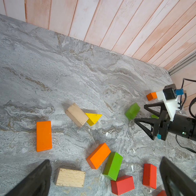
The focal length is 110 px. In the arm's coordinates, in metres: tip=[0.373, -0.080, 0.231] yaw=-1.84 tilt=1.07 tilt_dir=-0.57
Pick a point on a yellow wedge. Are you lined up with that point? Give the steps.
Yellow wedge: pixel (93, 118)
Spot straight below the gripper: (61, 165)
Offset right in the picture ≈ 0.059 m
Offset up in the picture ≈ 0.112 m
Picture right, in the arm's axes = (cos(yaw), sin(yaw)) = (cos(-1.84), sin(-1.84)) = (-0.266, -0.964)
Picture up, in the arm's axes = (-sin(yaw), cos(yaw)) = (0.964, -0.266)
Move = offset right × picture right + offset up × picture up = 0.059 × (-0.266, -0.964) + 0.112 × (0.964, -0.266) = (0.092, -0.087) m
New position = tip + move = (0.373, -0.080) + (0.092, -0.087) = (0.465, -0.167) m
Distance to move = √(0.092² + (-0.087)²) = 0.127 m
Lined up (within 0.02 m)? 0.127 ≥ 0.02, so no
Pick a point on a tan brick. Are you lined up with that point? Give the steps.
Tan brick: pixel (76, 114)
Spot straight below the gripper: (61, 165)
Offset right in the picture ≈ 0.012 m
Offset up in the picture ≈ 0.113 m
Picture right, in the arm's axes = (cos(yaw), sin(yaw)) = (cos(-1.84), sin(-1.84)) = (-0.266, -0.964)
Picture up, in the arm's axes = (-sin(yaw), cos(yaw)) = (0.964, -0.266)
Move = offset right × picture right + offset up × picture up = 0.012 × (-0.266, -0.964) + 0.113 × (0.964, -0.266) = (0.106, -0.042) m
New position = tip + move = (0.373, -0.080) + (0.106, -0.042) = (0.479, -0.122) m
Distance to move = √(0.106² + (-0.042)²) = 0.114 m
Lined up (within 0.02 m)? 0.114 ≥ 0.02, so no
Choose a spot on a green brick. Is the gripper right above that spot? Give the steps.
Green brick: pixel (132, 110)
Spot straight below the gripper: (61, 165)
Offset right in the picture ≈ 0.212 m
Offset up in the picture ≈ 0.166 m
Picture right, in the arm's axes = (cos(yaw), sin(yaw)) = (cos(-1.84), sin(-1.84)) = (-0.266, -0.964)
Picture up, in the arm's axes = (-sin(yaw), cos(yaw)) = (0.964, -0.266)
Move = offset right × picture right + offset up × picture up = 0.212 × (-0.266, -0.964) + 0.166 × (0.964, -0.266) = (0.104, -0.249) m
New position = tip + move = (0.373, -0.080) + (0.104, -0.249) = (0.477, -0.329) m
Distance to move = √(0.104² + (-0.249)²) = 0.270 m
Lined up (within 0.02 m)? 0.270 ≥ 0.02, so no
